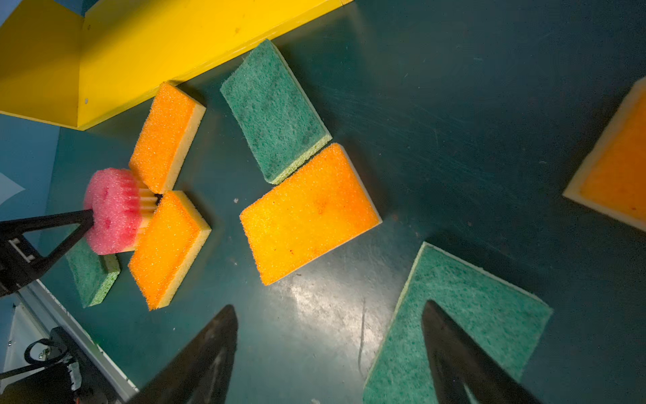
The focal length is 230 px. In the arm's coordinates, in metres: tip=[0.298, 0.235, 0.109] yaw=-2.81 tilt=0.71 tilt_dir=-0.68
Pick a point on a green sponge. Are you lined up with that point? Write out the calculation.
Green sponge: at (274, 112)
Where the gripper would land if lowered straight down: (373, 264)
Error right in the image ≈ -0.082 m
Error up in the image ≈ 0.125 m
Image right, in the arm's axes = (cos(yaw), sin(yaw)) = (cos(-2.81), sin(-2.81)) = (-0.946, -0.326)
Image up, in the arm's axes = (-sin(yaw), cos(yaw)) = (0.326, -0.946)
Move = error right × image right + error up × image up = -0.082 × (-0.946, -0.326) + 0.125 × (0.326, -0.946) = (0.118, -0.092) m
Goal = tip + move = (0.298, 0.235) + (0.118, -0.092) = (0.416, 0.143) m
Distance to move = √(0.118² + (-0.092)²) = 0.150 m
Lined up (within 0.02 m)? 0.150 ≥ 0.02, so no
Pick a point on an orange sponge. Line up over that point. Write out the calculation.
Orange sponge: at (317, 211)
Where the gripper would land if lowered straight down: (373, 264)
Error right in the image ≈ -0.040 m
Error up in the image ≈ 0.041 m
Image right, in the arm's axes = (cos(yaw), sin(yaw)) = (cos(-2.81), sin(-2.81)) = (-0.946, -0.326)
Image up, in the arm's axes = (-sin(yaw), cos(yaw)) = (0.326, -0.946)
Move = error right × image right + error up × image up = -0.040 × (-0.946, -0.326) + 0.041 × (0.326, -0.946) = (0.051, -0.026) m
Goal = tip + move = (0.298, 0.235) + (0.051, -0.026) = (0.349, 0.209) m
Distance to move = √(0.051² + (-0.026)²) = 0.057 m
Lined up to begin with (within 0.02 m)? 0.057 ≥ 0.02, so no
